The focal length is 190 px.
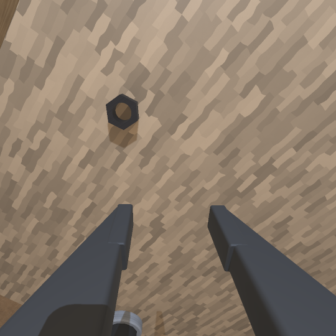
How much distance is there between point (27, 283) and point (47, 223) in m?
0.180

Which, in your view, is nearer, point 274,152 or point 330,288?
point 274,152

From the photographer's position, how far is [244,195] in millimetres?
324

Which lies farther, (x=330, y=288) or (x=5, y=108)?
(x=330, y=288)

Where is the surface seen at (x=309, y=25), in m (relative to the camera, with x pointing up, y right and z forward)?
(0.164, 0.161, 0.237)

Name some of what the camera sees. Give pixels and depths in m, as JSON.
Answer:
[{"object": "nut", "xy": [115, 117], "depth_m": 0.252}]

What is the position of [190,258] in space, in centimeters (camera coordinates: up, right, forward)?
(-17.2, 4.2, 37.6)

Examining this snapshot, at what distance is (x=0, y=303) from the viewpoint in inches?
72.66

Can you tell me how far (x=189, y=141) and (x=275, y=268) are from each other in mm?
228

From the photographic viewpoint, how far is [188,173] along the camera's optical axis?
0.305 m

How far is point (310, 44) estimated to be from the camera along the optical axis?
24.5 centimetres

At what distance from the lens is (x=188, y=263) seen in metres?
0.380

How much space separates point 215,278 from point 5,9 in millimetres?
972

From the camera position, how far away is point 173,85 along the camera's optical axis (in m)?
0.254

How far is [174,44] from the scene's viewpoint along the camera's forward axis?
0.236 m

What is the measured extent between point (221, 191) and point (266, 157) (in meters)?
0.081

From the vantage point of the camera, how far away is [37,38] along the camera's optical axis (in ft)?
0.737
